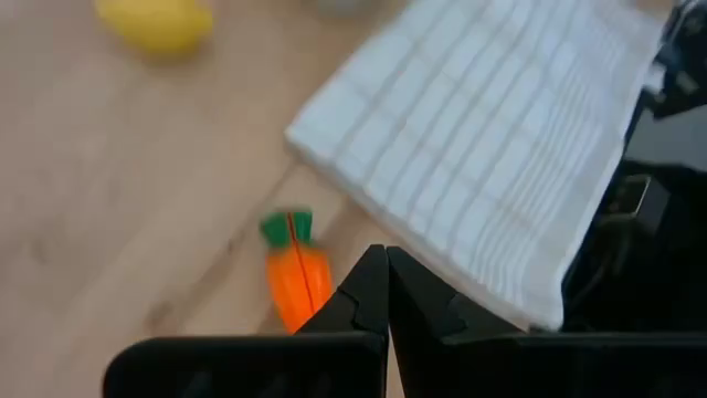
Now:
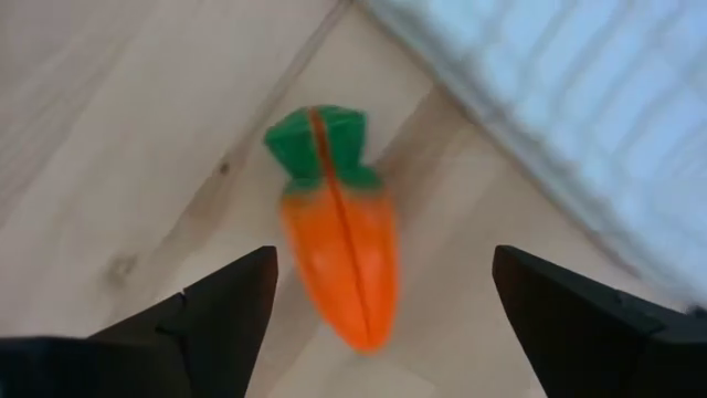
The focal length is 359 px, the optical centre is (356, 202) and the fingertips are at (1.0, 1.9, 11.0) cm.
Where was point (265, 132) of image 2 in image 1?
[255, 224]
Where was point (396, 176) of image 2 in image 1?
[329, 245]
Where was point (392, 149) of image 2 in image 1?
[326, 231]
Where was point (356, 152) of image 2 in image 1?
[309, 230]
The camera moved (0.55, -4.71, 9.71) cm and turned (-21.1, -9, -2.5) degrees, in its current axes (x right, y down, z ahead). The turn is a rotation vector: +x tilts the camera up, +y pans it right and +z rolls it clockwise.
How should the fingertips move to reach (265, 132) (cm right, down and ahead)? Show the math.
Same point in image 1: (255, 224)
Lens distortion: small
Without the rotation = (255, 224) rotated by (21.1, 9, 2.5) degrees = (313, 86)
Parallax in x = 313 − 265 = 48 px
Pixels from centre = 313 − 356 = -43 px
Depth = (focal length × move right − pixels from centre × move ahead) ÷ parallax = (359 × 0.55 − (-43) × 9.71) ÷ 48 = (197.45 − (-417.53)) ÷ 48 = 614.98 ÷ 48 = 12.8 cm
Right of the camera = (x − centre x) × depth ÷ focal length = (265 − 356) × 12.8 ÷ 359 = -3.2 cm
Down from the camera = (y − centre y) × depth ÷ focal length = (132 − 202) × 12.8 ÷ 359 = -2.5 cm
Offset = (right, down, depth) − fingertips = (-3.2, -2.5, 12.8) − (1.0, 1.9, 11.0) = (-4.2, -4.4, 1.8) cm
Between the fingers? no
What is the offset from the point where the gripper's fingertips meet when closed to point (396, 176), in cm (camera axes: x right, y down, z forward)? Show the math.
Same point in image 1: (329, 245)
Lens distortion: small
Without the rotation = (329, 245) rotated by (21.1, 9, 2.5) degrees = (387, 110)
Parallax in y = 110 − 176 = -66 px
Pixels from centre = 110 − 202 = -92 px
Depth = (focal length × move down − pixels from centre × move ahead) ÷ parallax = (359 × (-4.71) − (-92) × 9.71) ÷ (-66) = (-1690.89 − (-893.32)) ÷ (-66) = -797.57 ÷ (-66) = 12.1 cm
Right of the camera = (x − centre x) × depth ÷ focal length = (396 − 356) × 12.1 ÷ 359 = 1.3 cm
Down from the camera = (y − centre y) × depth ÷ focal length = (176 − 202) × 12.1 ÷ 359 = -0.9 cm
Offset = (right, down, depth) − fingertips = (1.3, -0.9, 12.1) − (1.0, 1.9, 11.0) = (0.3, -2.8, 1.1) cm
Between the fingers? no
